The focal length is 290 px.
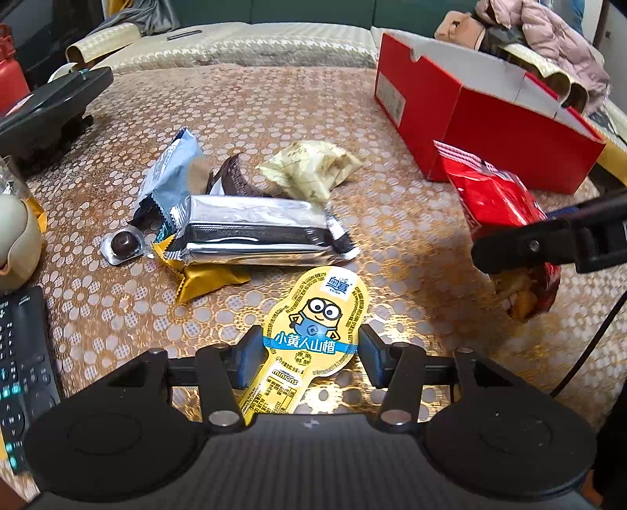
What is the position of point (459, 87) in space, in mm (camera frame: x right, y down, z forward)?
(121, -142, 185)

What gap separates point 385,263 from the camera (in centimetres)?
21.1

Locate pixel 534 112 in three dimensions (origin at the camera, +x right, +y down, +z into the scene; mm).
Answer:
(208, -138, 186)

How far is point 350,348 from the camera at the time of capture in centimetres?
14.8

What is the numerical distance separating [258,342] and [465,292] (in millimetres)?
156

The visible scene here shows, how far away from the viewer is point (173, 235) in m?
0.178

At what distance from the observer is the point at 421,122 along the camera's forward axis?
0.862ft

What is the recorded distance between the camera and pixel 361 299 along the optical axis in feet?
0.540

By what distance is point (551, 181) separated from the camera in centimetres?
26.8

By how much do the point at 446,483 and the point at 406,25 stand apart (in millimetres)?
1664

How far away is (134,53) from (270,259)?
1.324 m

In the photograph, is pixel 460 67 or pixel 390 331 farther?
pixel 460 67

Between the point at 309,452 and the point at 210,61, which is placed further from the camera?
the point at 210,61

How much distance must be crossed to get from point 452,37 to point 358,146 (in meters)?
1.208

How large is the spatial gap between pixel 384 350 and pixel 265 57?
3.437ft

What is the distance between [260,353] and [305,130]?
0.864ft

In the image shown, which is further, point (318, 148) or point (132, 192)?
point (132, 192)

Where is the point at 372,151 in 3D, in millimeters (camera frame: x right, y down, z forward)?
(67, -118, 295)

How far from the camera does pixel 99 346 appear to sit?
0.526 feet

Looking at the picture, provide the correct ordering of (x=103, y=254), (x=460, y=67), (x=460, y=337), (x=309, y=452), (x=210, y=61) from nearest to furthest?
(x=309, y=452), (x=460, y=337), (x=103, y=254), (x=460, y=67), (x=210, y=61)

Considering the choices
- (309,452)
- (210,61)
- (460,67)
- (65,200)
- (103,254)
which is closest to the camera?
(309,452)

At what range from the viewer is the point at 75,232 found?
21.8 cm

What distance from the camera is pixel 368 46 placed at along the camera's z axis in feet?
2.629
